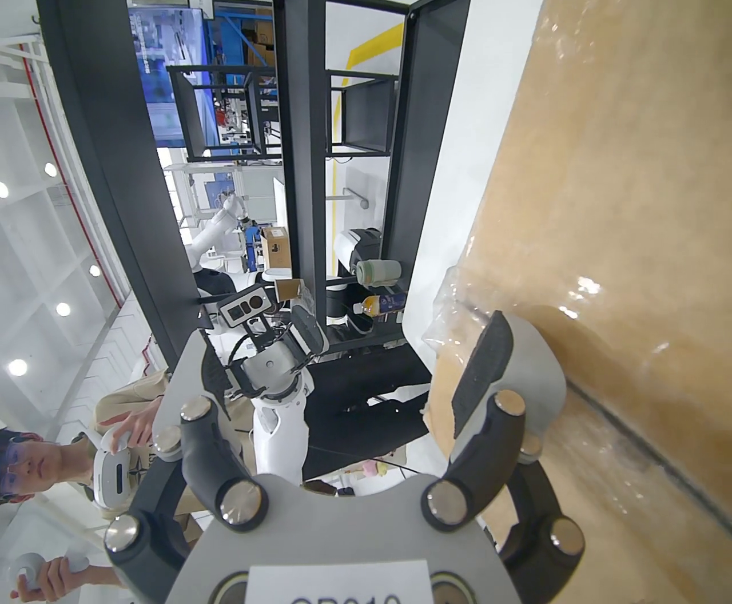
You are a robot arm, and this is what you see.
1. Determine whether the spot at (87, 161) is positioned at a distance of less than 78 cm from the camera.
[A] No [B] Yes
[B]
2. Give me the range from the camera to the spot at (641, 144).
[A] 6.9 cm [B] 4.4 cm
[A]
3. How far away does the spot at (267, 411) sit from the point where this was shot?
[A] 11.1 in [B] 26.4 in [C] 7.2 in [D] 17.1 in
[D]
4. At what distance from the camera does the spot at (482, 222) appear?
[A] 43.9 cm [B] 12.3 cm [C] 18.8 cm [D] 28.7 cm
[B]
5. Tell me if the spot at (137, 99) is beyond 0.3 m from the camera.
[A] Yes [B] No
[A]
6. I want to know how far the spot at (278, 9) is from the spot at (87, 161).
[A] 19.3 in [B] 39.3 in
[A]
